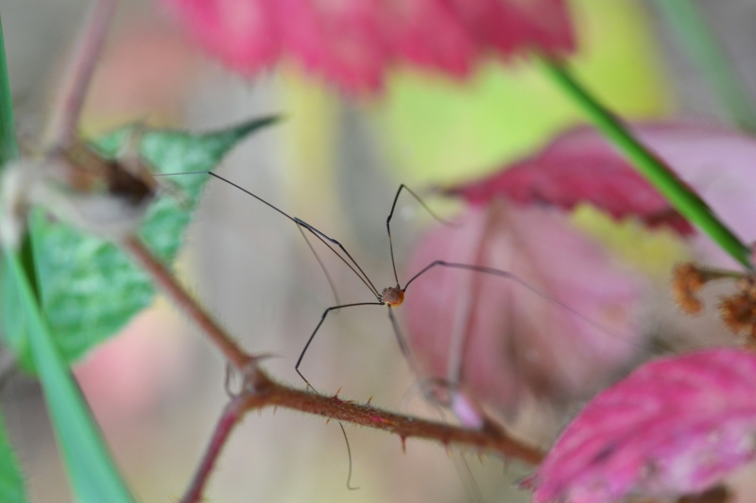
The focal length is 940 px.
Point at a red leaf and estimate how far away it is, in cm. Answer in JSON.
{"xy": [516, 312], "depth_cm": 20.2}
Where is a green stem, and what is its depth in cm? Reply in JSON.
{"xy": [648, 163], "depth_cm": 13.9}
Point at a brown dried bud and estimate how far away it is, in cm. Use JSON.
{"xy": [688, 287], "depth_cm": 14.4}
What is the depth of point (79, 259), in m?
0.165
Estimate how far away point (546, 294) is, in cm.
20.1
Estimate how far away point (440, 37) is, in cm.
19.5
